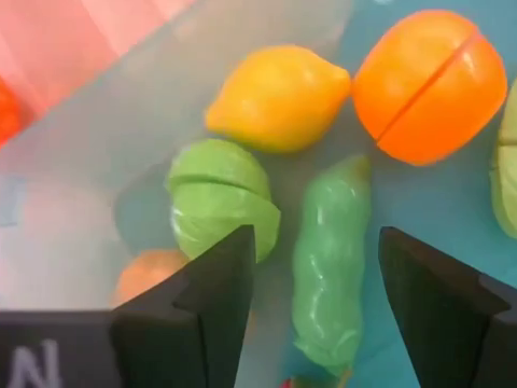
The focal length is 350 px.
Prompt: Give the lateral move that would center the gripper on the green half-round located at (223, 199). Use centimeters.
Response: 3.3 left

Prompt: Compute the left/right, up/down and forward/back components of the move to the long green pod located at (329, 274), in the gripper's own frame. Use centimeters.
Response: 0.7 right, 2.1 down and 1.7 forward

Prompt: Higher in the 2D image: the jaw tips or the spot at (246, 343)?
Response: the jaw tips

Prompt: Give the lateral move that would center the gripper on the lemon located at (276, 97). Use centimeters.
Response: 1.3 left

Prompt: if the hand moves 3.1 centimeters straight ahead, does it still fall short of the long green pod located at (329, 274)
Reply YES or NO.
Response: NO

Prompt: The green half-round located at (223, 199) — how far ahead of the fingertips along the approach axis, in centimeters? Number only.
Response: 2.6

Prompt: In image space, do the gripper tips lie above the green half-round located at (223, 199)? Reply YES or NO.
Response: NO

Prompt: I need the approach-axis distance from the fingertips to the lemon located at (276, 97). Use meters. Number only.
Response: 0.043

